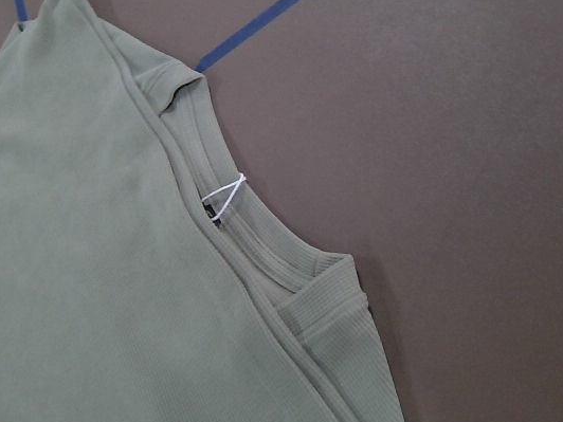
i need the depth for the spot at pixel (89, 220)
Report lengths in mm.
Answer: Depth: 334 millimetres.
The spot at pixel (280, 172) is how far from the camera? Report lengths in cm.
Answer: Roughly 28.0 centimetres from the viewpoint.
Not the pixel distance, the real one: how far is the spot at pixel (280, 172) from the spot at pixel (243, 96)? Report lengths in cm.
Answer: roughly 6.0 centimetres
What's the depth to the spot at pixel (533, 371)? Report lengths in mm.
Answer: I'd say 203 millimetres.
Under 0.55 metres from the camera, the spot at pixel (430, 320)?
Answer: yes
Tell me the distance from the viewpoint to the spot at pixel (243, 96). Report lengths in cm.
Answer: 30.5 centimetres.
